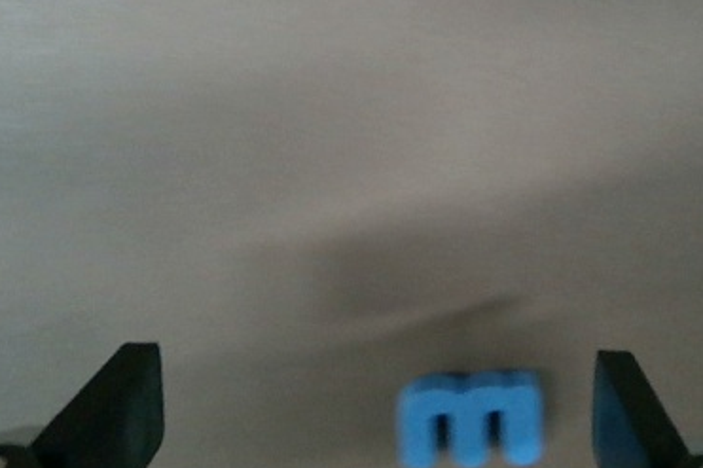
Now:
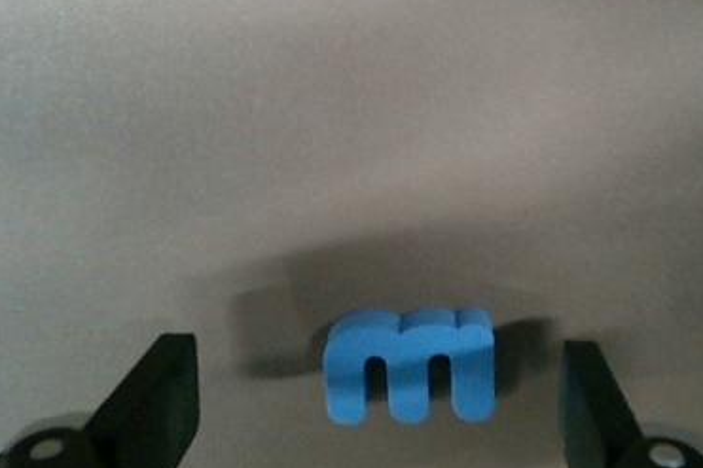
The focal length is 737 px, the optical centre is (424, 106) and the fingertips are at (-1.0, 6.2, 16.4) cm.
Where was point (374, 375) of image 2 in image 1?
[438, 429]
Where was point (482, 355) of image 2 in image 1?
[530, 407]
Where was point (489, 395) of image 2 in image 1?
[540, 440]
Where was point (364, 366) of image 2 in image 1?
[430, 422]
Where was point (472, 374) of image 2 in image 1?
[522, 423]
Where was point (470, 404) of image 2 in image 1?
[524, 449]
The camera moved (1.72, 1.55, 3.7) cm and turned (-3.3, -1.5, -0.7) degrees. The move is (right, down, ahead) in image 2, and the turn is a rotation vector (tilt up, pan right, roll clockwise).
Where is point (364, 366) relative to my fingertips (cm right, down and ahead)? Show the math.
Match in image 1: (430, 422)
Lens distortion: small
With the camera's turn undone = (430, 422) rotated by (3.3, 1.5, 0.7) degrees = (445, 373)
Disparity in x = 445 - 364 = 81 px
Pixels from centre = 445 - 424 = 21 px
Depth = (focal length * move right - pixels from centre * move ahead) / disparity = (737 * 1.72 - 21 * 3.7) / 81 = (1267.64 - 77.7) / 81 = 1189.94 / 81 = 14.7 cm
Right of the camera = (x - centre x) * depth / focal length = (364 - 424) * 14.7 / 737 = -1.2 cm
Down from the camera = (y - centre y) * depth / focal length = (366 - 106) * 14.7 / 737 = 5.2 cm
From the fingertips = (right, down, depth) - fingertips = (-1.2, 5.2, 14.7) - (-1.0, 6.2, 16.4) = (-0.2, -1.0, -1.7) cm
Between the fingers? maybe
